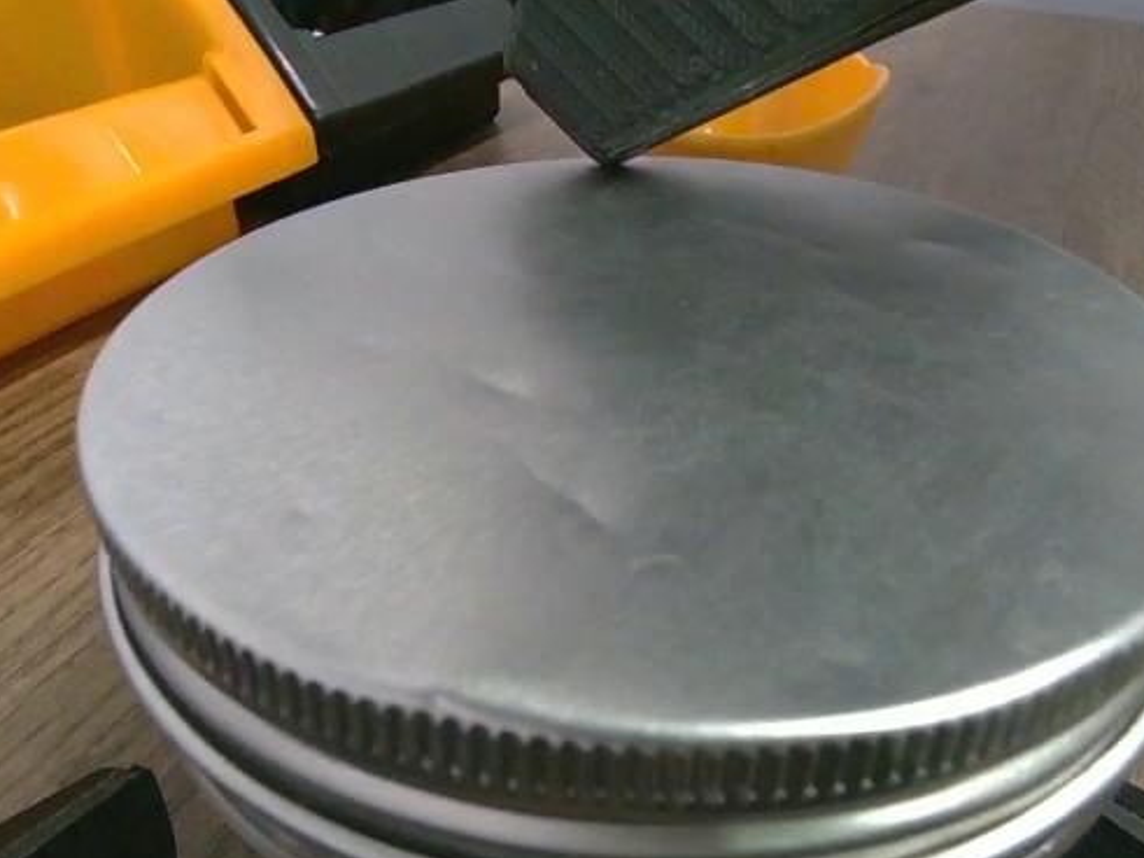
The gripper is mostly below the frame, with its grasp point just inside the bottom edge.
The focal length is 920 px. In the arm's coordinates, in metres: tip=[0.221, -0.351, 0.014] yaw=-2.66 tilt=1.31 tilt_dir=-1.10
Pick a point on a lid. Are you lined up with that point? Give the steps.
Lid: pixel (565, 509)
Where the gripper would land if lowered vertically: (593, 820)
Gap right in the image ~ -0.005 m
Gap up in the image ~ -0.010 m (measured parallel to the ground, though from here the point appears above the landing spot)
Image right, in the arm's axes = (cos(yaw), sin(yaw)) = (cos(-2.66), sin(-2.66)) = (-0.886, -0.463)
Image up, in the arm's axes = (-sin(yaw), cos(yaw)) = (0.463, -0.886)
Move = gap right * image right + gap up * image up = -0.005 * (-0.886, -0.463) + (-0.010) * (0.463, -0.886) = (0.000, 0.011) m
New position = tip + move = (0.221, -0.351) + (0.000, 0.011) = (0.221, -0.340) m
Distance to move = sqrt(0.000**2 + 0.011**2) = 0.011 m
Lined up (within 0.02 m)? 0.011 < 0.02, so yes
